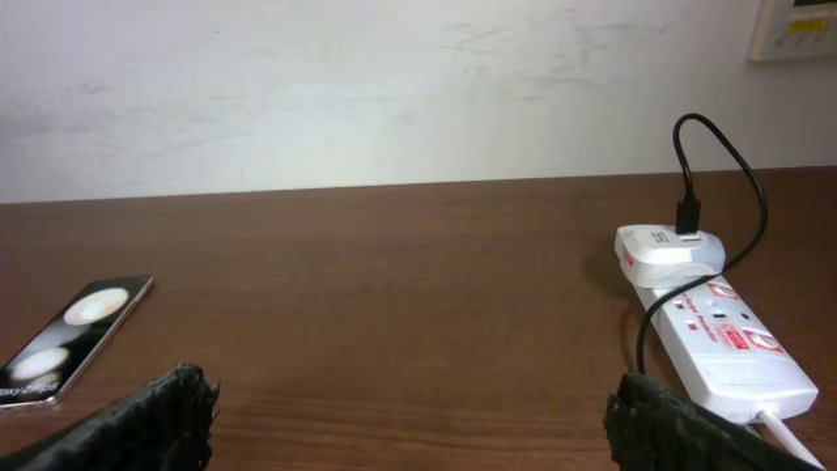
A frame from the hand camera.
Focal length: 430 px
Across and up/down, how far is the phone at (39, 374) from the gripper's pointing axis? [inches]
Left by 12.1 inches, down by 6.9 inches.
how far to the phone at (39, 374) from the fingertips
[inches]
15.8 inches.
